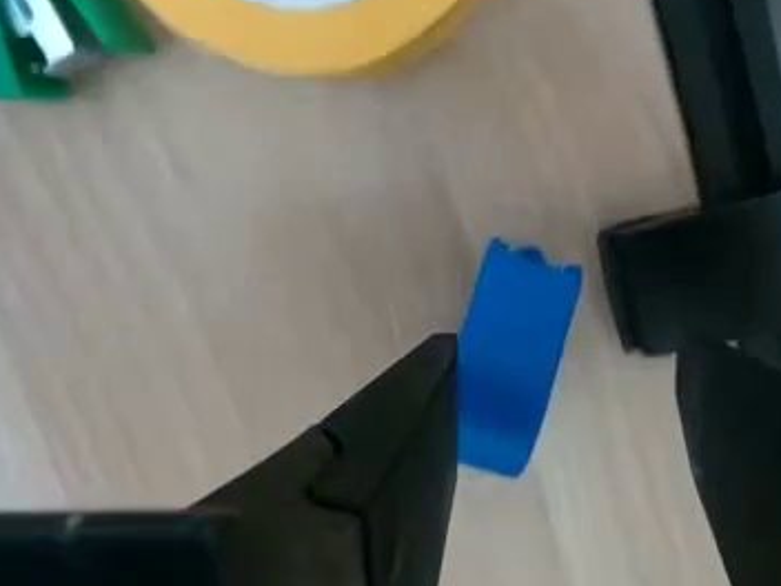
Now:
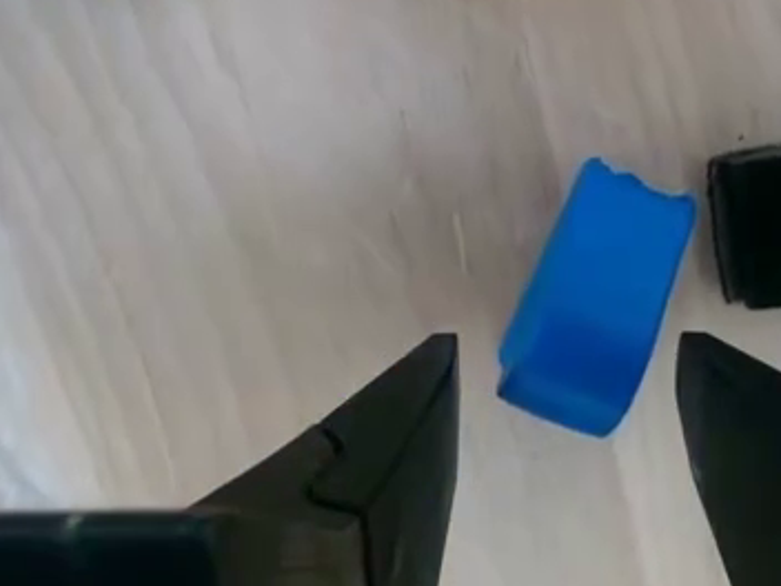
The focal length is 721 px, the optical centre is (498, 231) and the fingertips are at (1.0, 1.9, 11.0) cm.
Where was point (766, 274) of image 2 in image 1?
[658, 324]
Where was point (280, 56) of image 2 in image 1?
[228, 166]
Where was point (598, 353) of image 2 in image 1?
[511, 405]
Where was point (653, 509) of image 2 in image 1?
[580, 537]
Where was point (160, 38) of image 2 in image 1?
[126, 159]
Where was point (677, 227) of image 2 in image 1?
[568, 294]
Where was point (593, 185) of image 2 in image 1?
[493, 262]
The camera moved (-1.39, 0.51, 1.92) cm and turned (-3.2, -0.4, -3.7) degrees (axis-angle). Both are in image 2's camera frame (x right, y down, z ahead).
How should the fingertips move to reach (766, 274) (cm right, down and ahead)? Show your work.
In image 1: (658, 324)
Lens distortion: small
Without the rotation = (658, 324) rotated by (3.2, 0.4, 3.7) degrees = (657, 294)
Disparity in x = 657 - 766 = -109 px
Pixels from centre = 657 - 498 = 159 px
Depth = (focal length × move right - pixels from centre × move ahead) / disparity = (721 × (-1.39) - 159 × 1.92) / (-109) = (-1002.19 - 305.28) / (-109) = -1307.47 / (-109) = 12.0 cm
Right of the camera = (x - centre x) × depth / focal length = (766 - 498) × 12.0 / 721 = 4.5 cm
Down from the camera = (y - centre y) × depth / focal length = (274 - 231) × 12.0 / 721 = 0.7 cm
Offset = (right, down, depth) - fingertips = (4.5, 0.7, 12.0) - (1.0, 1.9, 11.0) = (3.5, -1.2, 1.0) cm
Between the fingers? maybe
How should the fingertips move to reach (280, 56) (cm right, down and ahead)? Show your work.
In image 1: (228, 166)
Lens distortion: small
Without the rotation = (228, 166) rotated by (3.2, 0.4, 3.7) degrees = (238, 108)
Disparity in y = 108 - 56 = 52 px
Pixels from centre = 108 - 231 = -123 px
Depth = (focal length × move down - pixels from centre × move ahead) / disparity = (721 × 0.51 - (-123) × 1.92) / 52 = (367.71 - (-236.16)) / 52 = 603.87 / 52 = 11.6 cm
Right of the camera = (x - centre x) × depth / focal length = (280 - 498) × 11.6 / 721 = -3.5 cm
Down from the camera = (y - centre y) × depth / focal length = (56 - 231) × 11.6 / 721 = -2.8 cm
Offset = (right, down, depth) - fingertips = (-3.5, -2.8, 11.6) - (1.0, 1.9, 11.0) = (-4.5, -4.7, 0.6) cm
Between the fingers? no
